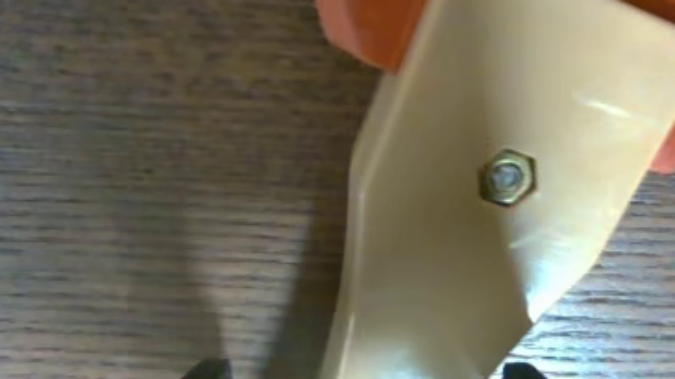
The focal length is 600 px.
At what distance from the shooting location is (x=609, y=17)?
0.066 m

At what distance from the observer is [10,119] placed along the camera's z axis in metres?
0.087

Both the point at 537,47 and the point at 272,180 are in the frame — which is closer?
the point at 537,47

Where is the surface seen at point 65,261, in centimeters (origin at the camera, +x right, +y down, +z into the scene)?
(-4.2, 1.1, 9.5)

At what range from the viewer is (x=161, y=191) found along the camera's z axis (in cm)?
9.1

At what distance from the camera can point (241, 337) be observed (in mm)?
101

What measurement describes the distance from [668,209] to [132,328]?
9.0 centimetres

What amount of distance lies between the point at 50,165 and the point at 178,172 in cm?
1.9

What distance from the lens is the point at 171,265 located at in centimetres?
9.6

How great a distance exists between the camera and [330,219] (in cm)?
9.4

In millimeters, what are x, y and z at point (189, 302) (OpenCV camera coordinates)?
(-24, 18, 98)

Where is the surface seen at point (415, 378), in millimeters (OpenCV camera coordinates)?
(11, 27, 86)

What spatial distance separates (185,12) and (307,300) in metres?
0.048

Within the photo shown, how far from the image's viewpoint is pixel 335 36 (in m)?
0.073

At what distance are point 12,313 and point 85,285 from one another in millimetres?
13

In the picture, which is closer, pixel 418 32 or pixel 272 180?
pixel 418 32

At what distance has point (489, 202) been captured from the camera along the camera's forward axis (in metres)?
0.074

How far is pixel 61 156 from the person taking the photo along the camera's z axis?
8.9 cm

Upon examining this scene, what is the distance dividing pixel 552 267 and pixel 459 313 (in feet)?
0.045

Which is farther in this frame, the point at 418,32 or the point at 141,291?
the point at 141,291

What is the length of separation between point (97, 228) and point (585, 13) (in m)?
0.075
